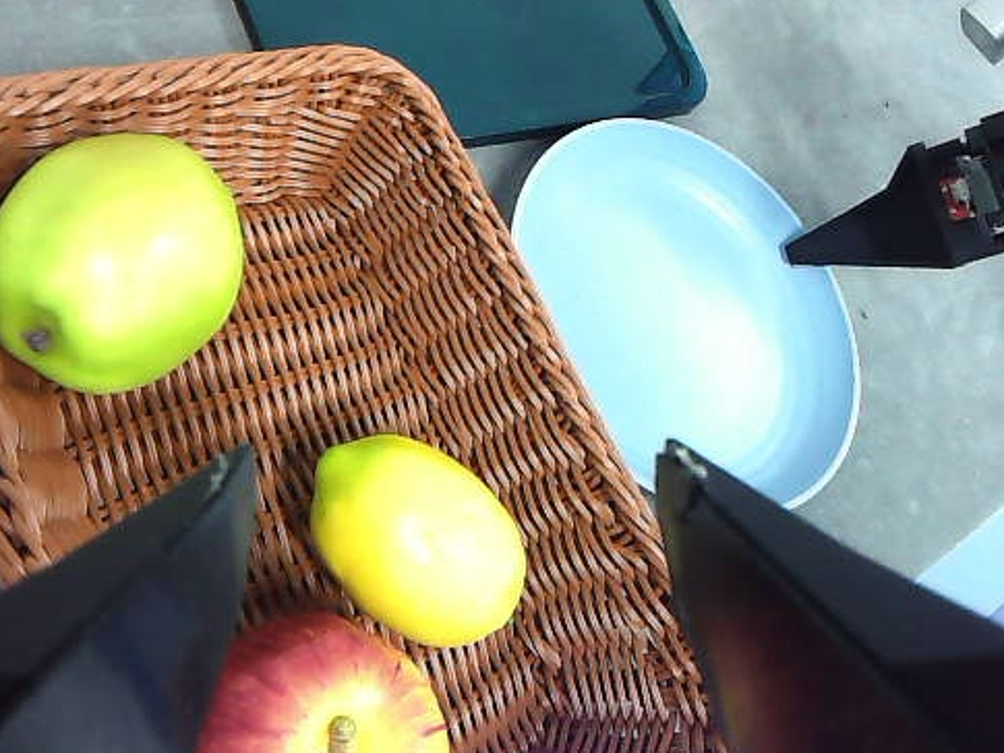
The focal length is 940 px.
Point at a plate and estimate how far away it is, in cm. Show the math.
Pixel: (673, 305)
Edge pixels: (599, 122), (801, 503)
Span in the image = √((801 - 599)² + (503 - 122)²) = 431 px
Actual span ≈ 20.2 cm
Depth = focal length × actual span / span in the image = 940 × 20.2 / 431 = 44.1 cm
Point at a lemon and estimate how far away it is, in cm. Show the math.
Pixel: (417, 534)
Edge pixels: (327, 450), (502, 626)
Span in the image = √((502 - 327)² + (626 - 450)²) = 248 px
Actual span ≈ 7.8 cm
Depth = focal length × actual span / span in the image = 940 × 7.8 / 248 = 29.6 cm
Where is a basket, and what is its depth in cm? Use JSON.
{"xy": [402, 243], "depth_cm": 37.6}
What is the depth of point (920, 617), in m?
0.084
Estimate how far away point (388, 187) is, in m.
0.378
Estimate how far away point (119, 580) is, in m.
0.091
